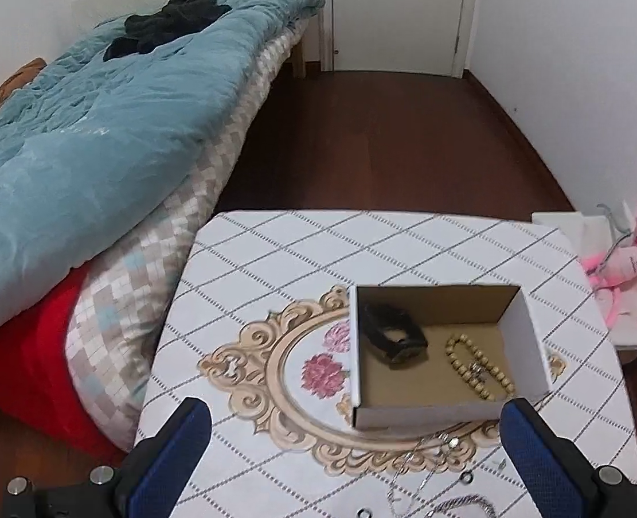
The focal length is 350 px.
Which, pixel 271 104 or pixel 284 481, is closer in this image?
pixel 284 481

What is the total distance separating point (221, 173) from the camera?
0.64 metres

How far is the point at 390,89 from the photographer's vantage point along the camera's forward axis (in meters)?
1.85

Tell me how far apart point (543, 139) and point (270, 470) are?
153.2 centimetres

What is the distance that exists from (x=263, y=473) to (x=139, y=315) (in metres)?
0.26

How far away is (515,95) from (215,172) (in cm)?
153.2

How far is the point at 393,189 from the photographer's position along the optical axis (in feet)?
4.04

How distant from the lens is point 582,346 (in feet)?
1.09

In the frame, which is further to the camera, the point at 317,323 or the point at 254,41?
the point at 254,41

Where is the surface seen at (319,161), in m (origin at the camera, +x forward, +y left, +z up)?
(1.363, 0.000, 0.387)

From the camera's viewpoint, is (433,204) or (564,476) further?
(433,204)

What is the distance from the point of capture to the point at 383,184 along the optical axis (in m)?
1.25

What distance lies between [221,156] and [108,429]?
51.0 centimetres

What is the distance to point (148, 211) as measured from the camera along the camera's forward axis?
48.3 cm

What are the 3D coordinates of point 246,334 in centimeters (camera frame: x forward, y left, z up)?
(38.0, 8.1, -8.2)

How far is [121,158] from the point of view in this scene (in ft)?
1.38

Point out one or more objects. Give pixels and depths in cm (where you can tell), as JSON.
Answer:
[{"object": "black watch band", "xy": [393, 335]}, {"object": "pink plush toy", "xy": [631, 263], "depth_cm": 61.4}, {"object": "silver chain bracelet", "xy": [465, 515]}, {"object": "table", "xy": [293, 263], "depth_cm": 44.2}, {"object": "thin necklace", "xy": [416, 461]}, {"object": "beige bead bracelet", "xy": [476, 363]}]

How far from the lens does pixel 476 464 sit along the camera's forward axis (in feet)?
0.88
